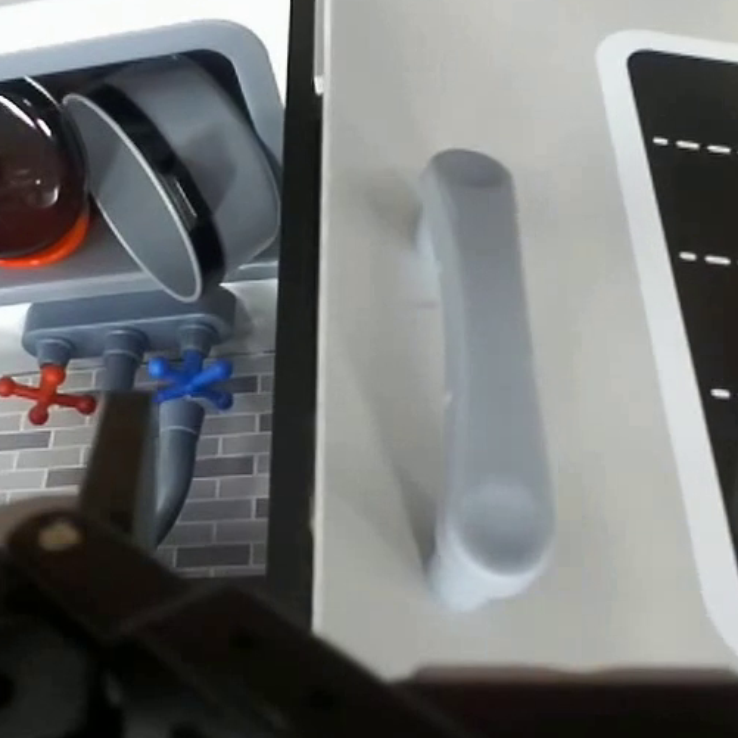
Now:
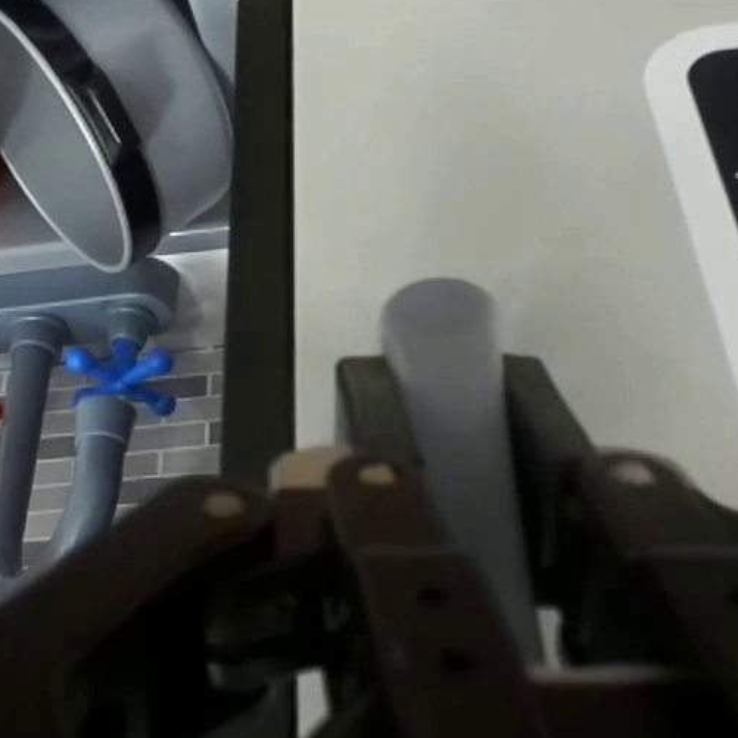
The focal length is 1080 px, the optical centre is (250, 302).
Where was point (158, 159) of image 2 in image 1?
[223, 223]
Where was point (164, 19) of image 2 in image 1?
[227, 116]
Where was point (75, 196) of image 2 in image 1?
[156, 240]
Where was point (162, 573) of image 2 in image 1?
on the gripper
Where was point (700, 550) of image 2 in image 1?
on the gripper
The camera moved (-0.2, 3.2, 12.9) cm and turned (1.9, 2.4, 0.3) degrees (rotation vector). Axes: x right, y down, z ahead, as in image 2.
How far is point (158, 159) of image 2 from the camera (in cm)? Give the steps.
In image 1: (223, 223)
Lens distortion: small
With the camera's turn undone = (223, 223) rotated by (-1.9, -2.4, -0.3) degrees = (177, 259)
Parallax in y = 259 - 159 = 100 px
Pixels from centre = 259 - 302 = -43 px
Depth = (focal length * move down - pixels from centre * move ahead) / parallax = (1080 * 3.2 - (-43) * 12.9) / 100 = (3456 - (-554.7)) / 100 = 4010.7 / 100 = 40.1 cm
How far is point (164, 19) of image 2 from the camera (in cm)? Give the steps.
In image 1: (227, 116)
Lens distortion: small
With the camera's turn undone = (227, 116) rotated by (-1.9, -2.4, -0.3) degrees = (181, 153)
Parallax in y = 153 - 19 = 134 px
Pixels from centre = 153 - 302 = -149 px
Depth = (focal length * move down - pixels from centre * move ahead) / parallax = (1080 * 3.2 - (-149) * 12.9) / 134 = (3456 - (-1922.1)) / 134 = 5378.1 / 134 = 40.1 cm
